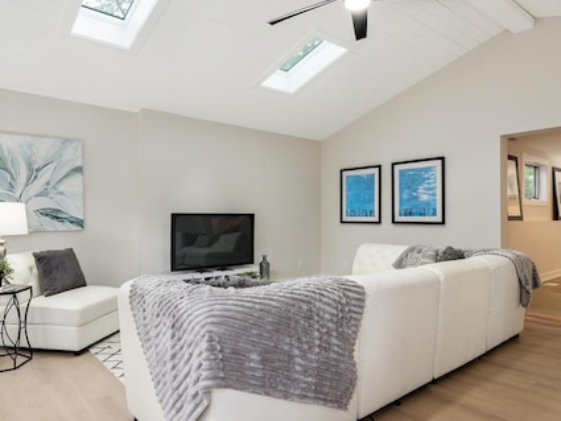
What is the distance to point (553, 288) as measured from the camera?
642 cm

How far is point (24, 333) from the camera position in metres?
3.29

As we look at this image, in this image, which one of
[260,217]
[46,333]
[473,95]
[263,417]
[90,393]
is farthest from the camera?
[260,217]

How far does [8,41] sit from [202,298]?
10.4ft

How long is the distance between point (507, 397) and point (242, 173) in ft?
13.3

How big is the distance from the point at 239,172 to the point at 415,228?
2.52 metres

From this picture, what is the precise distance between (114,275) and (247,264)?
71.5 inches

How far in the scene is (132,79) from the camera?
4157 millimetres

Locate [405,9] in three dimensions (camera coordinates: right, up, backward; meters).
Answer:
(1.20, 1.94, -4.01)

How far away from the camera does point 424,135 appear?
5376mm

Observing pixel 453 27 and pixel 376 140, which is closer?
pixel 453 27

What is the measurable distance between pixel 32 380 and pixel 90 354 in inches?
23.2

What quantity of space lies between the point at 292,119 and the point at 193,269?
255 cm

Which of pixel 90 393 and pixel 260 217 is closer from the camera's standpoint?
pixel 90 393

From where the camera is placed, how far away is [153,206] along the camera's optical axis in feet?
15.7

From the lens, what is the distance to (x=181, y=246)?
16.0ft

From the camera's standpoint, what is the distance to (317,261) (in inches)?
261

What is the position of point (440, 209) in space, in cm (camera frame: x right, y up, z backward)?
(200, 1, -517)

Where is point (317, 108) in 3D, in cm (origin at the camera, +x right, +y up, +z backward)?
(50, 141, -563)

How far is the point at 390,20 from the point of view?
4.10 meters

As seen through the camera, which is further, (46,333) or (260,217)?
(260,217)

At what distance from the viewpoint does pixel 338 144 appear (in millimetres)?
6453

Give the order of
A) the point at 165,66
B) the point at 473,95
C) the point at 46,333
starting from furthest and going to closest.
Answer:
1. the point at 473,95
2. the point at 165,66
3. the point at 46,333
